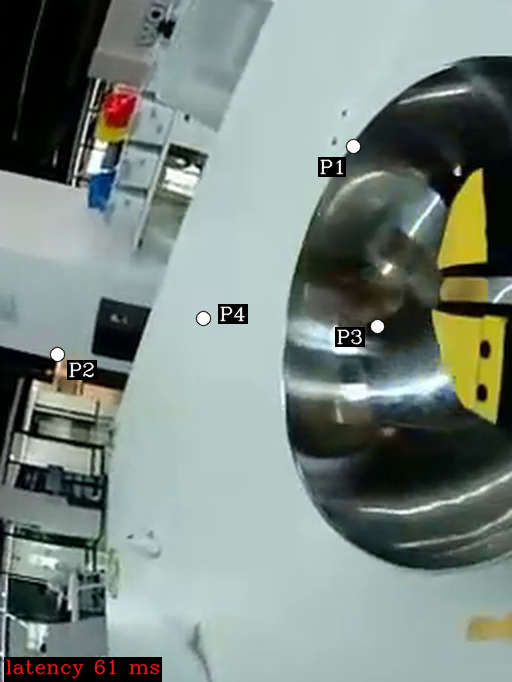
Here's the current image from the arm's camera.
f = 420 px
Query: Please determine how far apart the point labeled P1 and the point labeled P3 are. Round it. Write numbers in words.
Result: nine centimetres
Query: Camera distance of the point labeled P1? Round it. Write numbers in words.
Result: twenty centimetres
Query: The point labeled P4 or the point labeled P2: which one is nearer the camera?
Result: the point labeled P4
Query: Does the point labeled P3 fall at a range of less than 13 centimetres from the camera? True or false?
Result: false
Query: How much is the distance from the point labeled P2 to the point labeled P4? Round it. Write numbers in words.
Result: two hundred ninety-two centimetres
